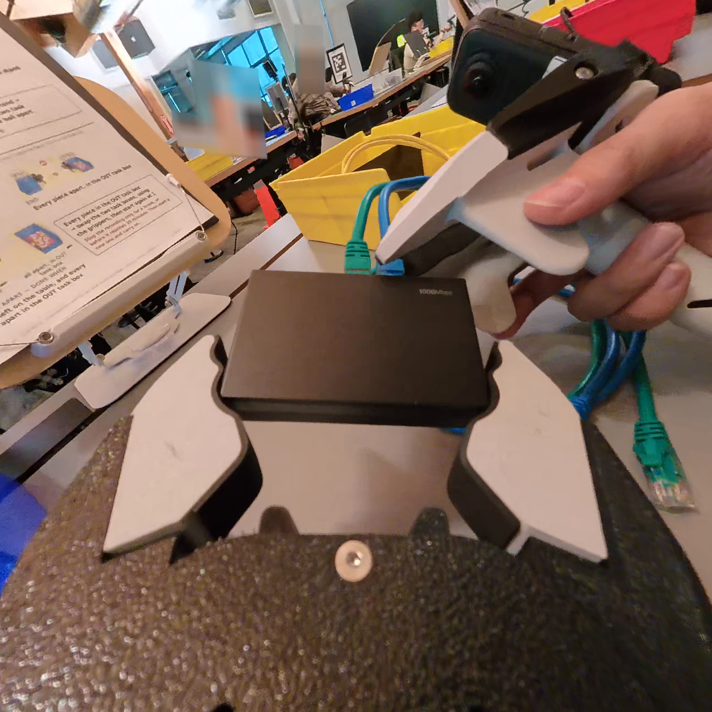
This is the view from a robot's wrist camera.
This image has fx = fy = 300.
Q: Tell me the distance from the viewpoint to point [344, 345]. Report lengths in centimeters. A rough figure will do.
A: ~10 centimeters
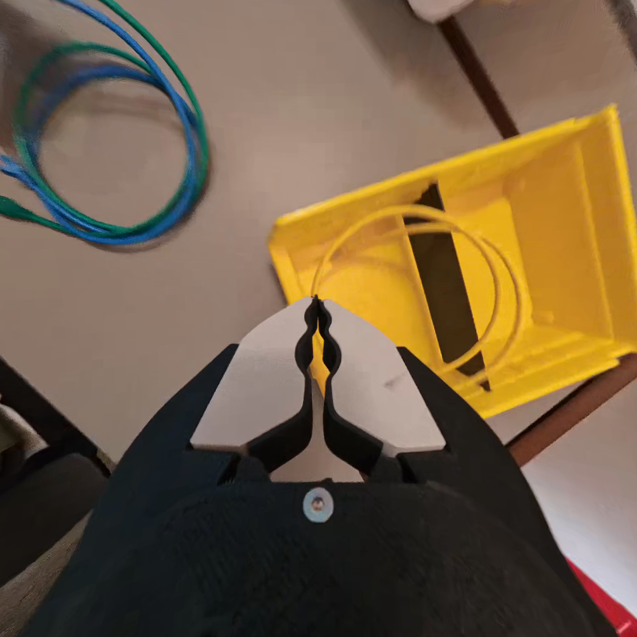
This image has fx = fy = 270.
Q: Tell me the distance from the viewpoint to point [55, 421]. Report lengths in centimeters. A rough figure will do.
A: ~36 centimeters
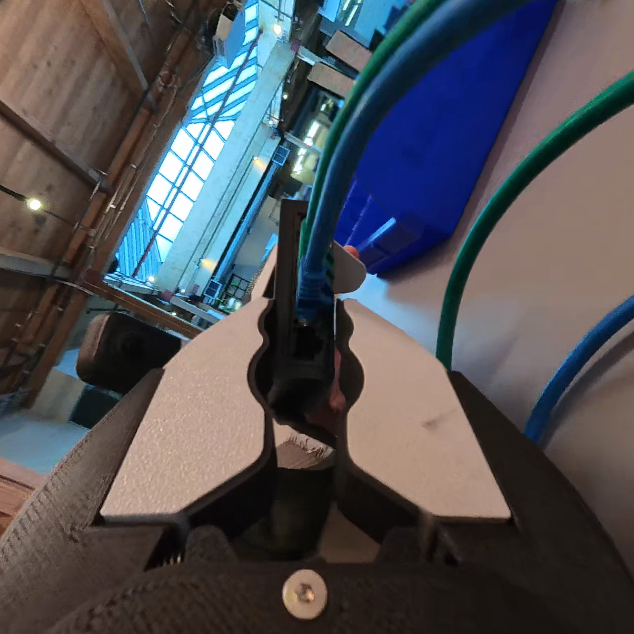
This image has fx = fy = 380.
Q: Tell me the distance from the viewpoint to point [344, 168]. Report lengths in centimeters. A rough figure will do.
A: ~9 centimeters
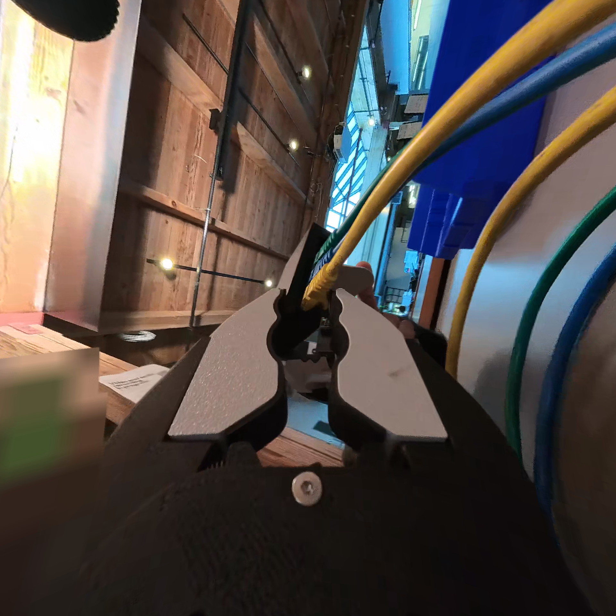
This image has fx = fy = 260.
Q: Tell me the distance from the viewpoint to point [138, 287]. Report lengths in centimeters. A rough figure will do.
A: ~277 centimeters
